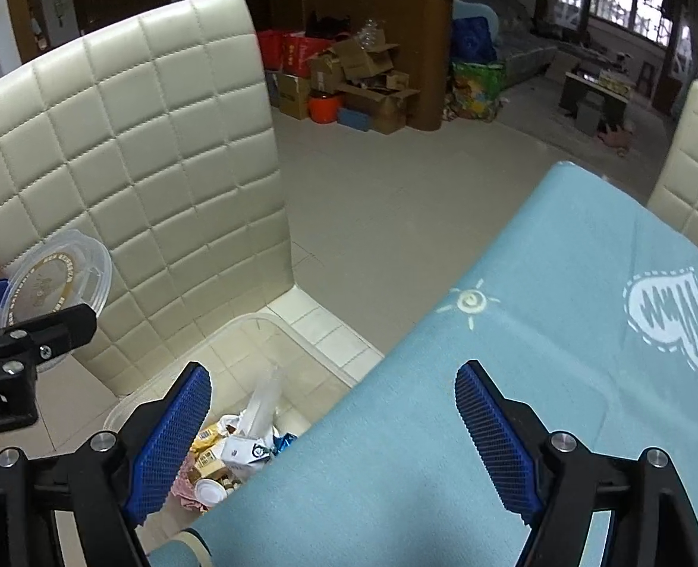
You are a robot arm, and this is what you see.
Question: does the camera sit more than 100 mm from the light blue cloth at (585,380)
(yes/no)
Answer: yes

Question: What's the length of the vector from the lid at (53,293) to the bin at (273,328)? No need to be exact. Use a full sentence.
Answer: distance from the lid at (53,293) to the bin at (273,328) is roughly 292 mm

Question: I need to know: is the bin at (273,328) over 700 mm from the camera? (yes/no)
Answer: no

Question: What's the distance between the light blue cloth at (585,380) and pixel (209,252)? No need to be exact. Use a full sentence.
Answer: The distance separating the light blue cloth at (585,380) and pixel (209,252) is roughly 459 mm.

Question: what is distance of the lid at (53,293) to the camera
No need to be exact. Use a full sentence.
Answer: The camera depth at the lid at (53,293) is 138 mm.

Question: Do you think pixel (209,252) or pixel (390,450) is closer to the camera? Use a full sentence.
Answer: Between pixel (209,252) and pixel (390,450), the lens is nearest to pixel (390,450).

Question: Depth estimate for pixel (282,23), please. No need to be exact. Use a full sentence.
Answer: Pixel (282,23) sits 2021 mm from the camera.

